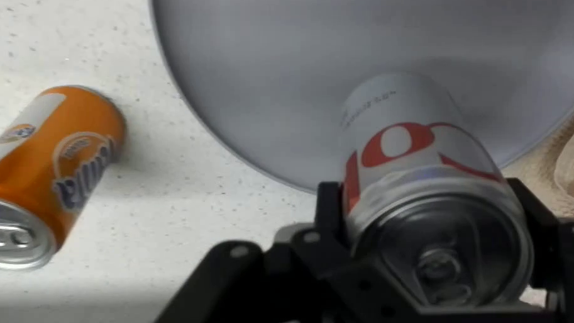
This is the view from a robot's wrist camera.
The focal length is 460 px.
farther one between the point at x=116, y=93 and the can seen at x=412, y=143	the point at x=116, y=93
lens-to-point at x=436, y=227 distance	132 millimetres
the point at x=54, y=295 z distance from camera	443 millimetres
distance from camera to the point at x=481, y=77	279 millimetres
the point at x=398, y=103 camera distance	176 millimetres
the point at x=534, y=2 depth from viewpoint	249 millimetres
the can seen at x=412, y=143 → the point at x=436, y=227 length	30 millimetres
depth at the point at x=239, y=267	110 millimetres
